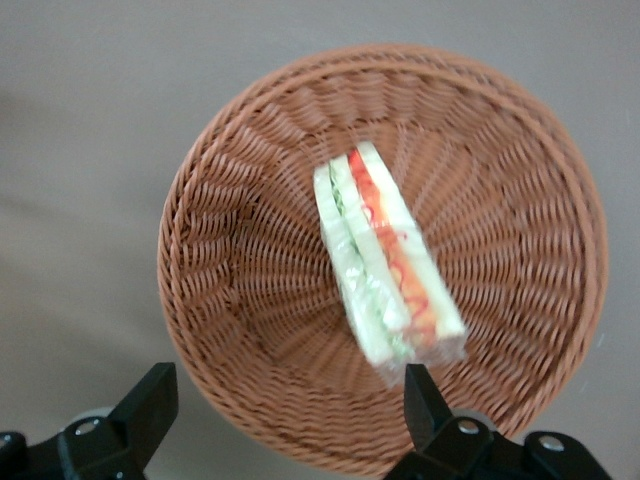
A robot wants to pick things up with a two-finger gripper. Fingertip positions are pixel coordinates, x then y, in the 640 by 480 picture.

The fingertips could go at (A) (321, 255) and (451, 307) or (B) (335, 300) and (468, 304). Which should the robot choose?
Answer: B

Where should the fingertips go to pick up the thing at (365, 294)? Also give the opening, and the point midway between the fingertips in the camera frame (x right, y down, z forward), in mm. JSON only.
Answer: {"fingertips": [[323, 309], [452, 252]], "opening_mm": 75, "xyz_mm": [34, 20, 208]}

